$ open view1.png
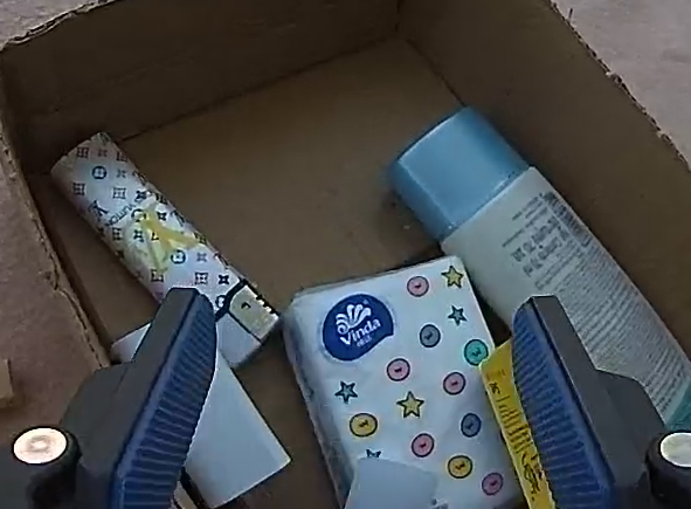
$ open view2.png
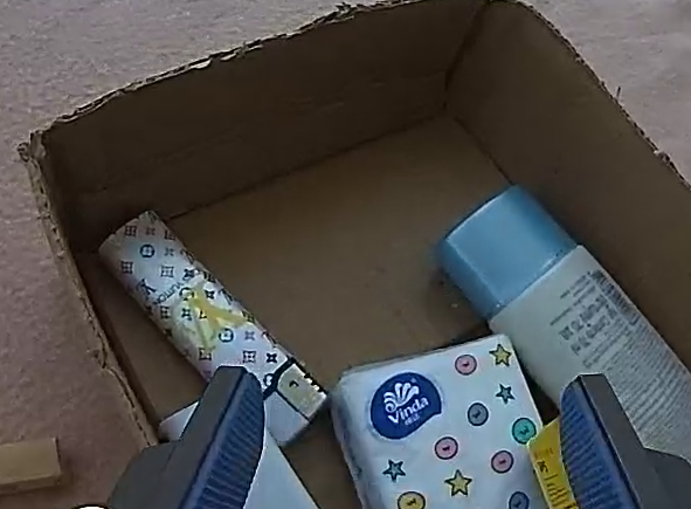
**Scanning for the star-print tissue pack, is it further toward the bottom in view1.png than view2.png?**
No.

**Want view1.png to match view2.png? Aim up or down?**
Up.

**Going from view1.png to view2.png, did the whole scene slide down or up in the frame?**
Down.

